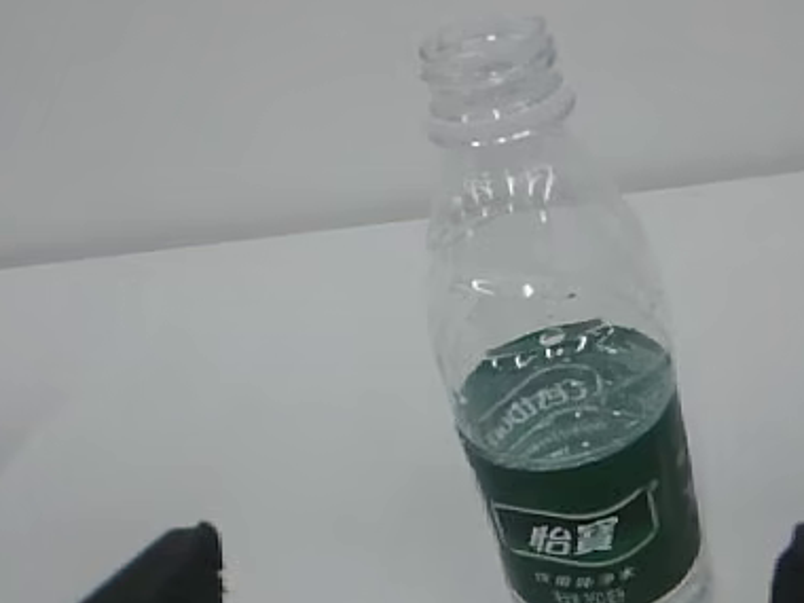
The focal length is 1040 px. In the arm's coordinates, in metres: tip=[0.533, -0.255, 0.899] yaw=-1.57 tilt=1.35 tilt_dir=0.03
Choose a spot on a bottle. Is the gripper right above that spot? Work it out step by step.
Bottle: pixel (568, 430)
Going straight down, the gripper lands: below the image
Offset right in the image: about 0.010 m
Offset up in the image: about 0.102 m
Image right, in the arm's axes = (cos(yaw), sin(yaw)) = (cos(-1.57), sin(-1.57)) = (0.001, -1.000)
Image up, in the arm's axes = (-sin(yaw), cos(yaw)) = (1.000, 0.001)
Move = offset right * image right + offset up * image up = 0.010 * (0.001, -1.000) + 0.102 * (1.000, 0.001) = (0.102, -0.010) m
Target = tip + move = (0.533, -0.255) + (0.102, -0.010) = (0.635, -0.265) m
Length of the move = sqrt(0.102^2 + (-0.010)^2) = 0.102 m
Lined up (within 0.02 m)? 0.102 >= 0.02, so no
